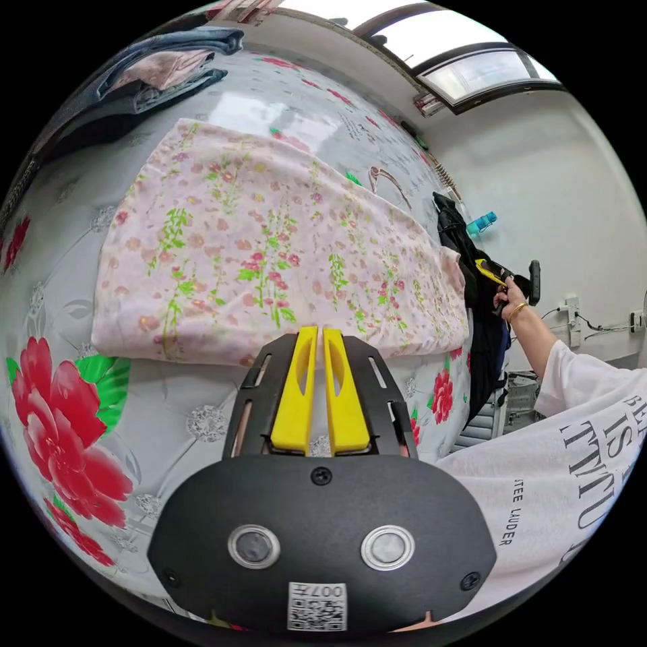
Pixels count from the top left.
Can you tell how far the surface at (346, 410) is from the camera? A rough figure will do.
Somewhere near 7 centimetres.
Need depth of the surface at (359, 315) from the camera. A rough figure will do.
Around 24 centimetres.
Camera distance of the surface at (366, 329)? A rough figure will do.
About 24 centimetres.
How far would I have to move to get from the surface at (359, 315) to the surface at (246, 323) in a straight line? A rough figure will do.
It comes to 14 centimetres.
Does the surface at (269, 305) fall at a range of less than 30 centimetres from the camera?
yes
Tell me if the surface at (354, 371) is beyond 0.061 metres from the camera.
yes
